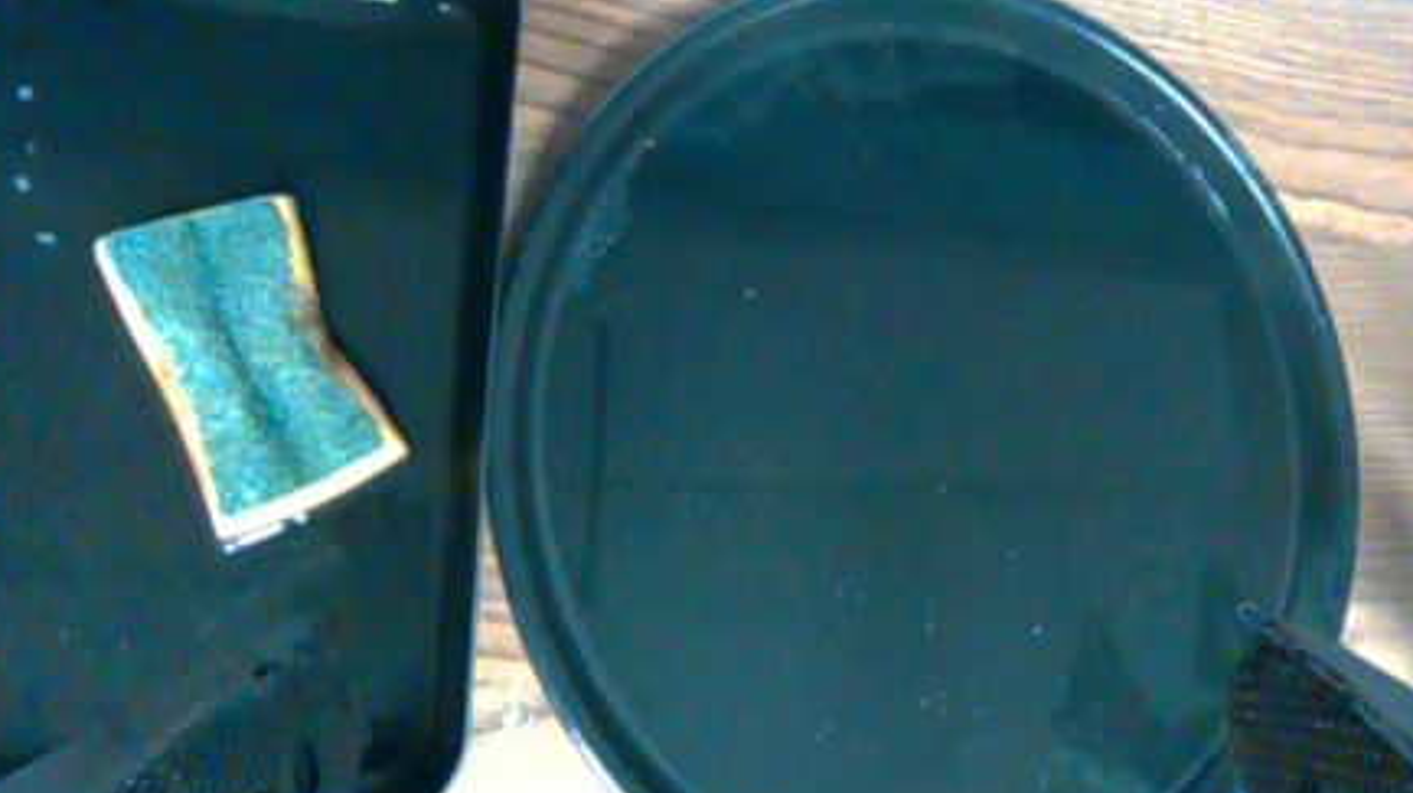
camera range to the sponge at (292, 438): 30 cm.
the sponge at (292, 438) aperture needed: 5 cm.
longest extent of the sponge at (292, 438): 9 cm.
